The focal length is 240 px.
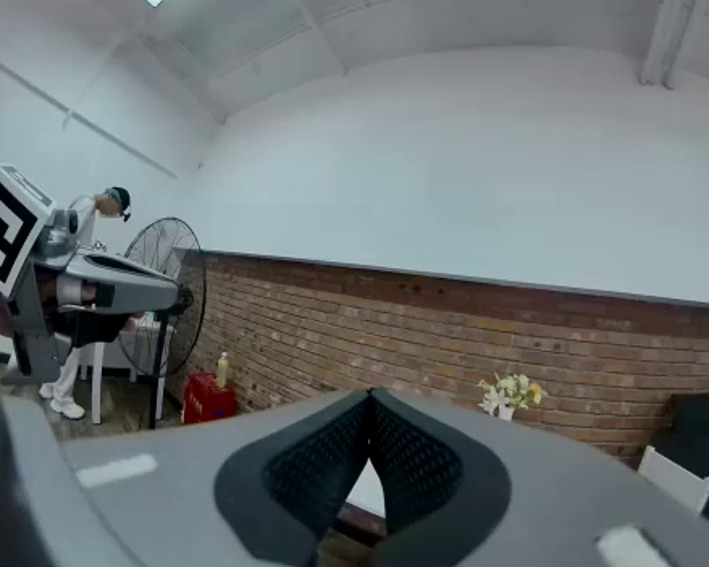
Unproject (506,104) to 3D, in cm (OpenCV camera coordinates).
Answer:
(80.8, -97.2, 98.8)

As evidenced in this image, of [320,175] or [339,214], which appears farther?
[320,175]

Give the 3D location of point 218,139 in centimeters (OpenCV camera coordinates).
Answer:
(-157.8, -162.1, 237.7)

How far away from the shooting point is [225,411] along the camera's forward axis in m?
1.399

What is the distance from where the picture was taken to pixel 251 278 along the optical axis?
171.3 centimetres

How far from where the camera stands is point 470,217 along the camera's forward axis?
0.966m

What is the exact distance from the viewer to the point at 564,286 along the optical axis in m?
0.743

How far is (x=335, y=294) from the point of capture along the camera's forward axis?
1354 mm

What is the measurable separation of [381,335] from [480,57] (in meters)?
1.871

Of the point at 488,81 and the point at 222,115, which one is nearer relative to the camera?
the point at 488,81

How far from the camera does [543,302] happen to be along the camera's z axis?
0.875m

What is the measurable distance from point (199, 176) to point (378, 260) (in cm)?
241.9

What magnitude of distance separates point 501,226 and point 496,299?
318mm

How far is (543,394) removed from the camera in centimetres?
79.3

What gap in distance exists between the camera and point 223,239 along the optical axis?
1.750 meters

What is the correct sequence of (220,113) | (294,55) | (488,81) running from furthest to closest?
(220,113), (294,55), (488,81)

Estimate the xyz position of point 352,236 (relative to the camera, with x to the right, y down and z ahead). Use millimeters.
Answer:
(-9, -236, 1215)

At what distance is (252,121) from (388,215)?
199.2cm

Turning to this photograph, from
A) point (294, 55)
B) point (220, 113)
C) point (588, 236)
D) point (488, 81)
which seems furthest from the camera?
point (220, 113)

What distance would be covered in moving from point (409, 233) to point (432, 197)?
206 millimetres

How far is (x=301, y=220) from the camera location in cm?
140.8

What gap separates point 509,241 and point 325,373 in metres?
1.091

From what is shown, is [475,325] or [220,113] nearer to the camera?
[475,325]
